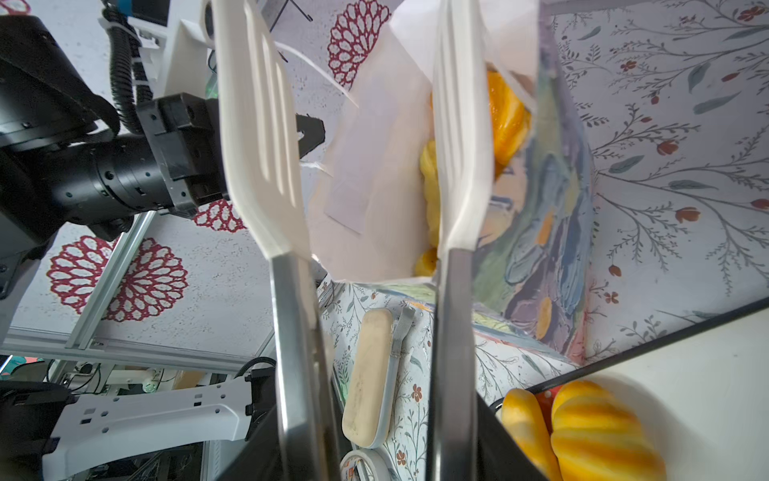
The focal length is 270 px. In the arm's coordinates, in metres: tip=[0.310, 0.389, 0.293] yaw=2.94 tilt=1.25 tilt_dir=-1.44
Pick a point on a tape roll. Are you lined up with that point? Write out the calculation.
Tape roll: at (359, 456)
Spot straight below the gripper: (565, 420)
Gap right in the picture ~ -0.289 m
Gap up in the picture ~ -0.023 m
Picture right, in the arm's axes = (cos(yaw), sin(yaw)) = (cos(2.94), sin(2.94)) = (-0.980, 0.200)
Picture up, in the arm's axes = (-sin(yaw), cos(yaw)) = (-0.200, -0.980)
Move = gap right * picture right + gap up * picture up = -0.289 * (-0.980, 0.200) + (-0.023) * (-0.200, -0.980) = (0.288, -0.035) m
Goal = tip + move = (0.310, 0.389) + (0.288, -0.035) = (0.598, 0.354) m
Distance to move = sqrt(0.288**2 + (-0.035)**2) = 0.290 m
Lined up (within 0.02 m)? 0.290 >= 0.02, so no
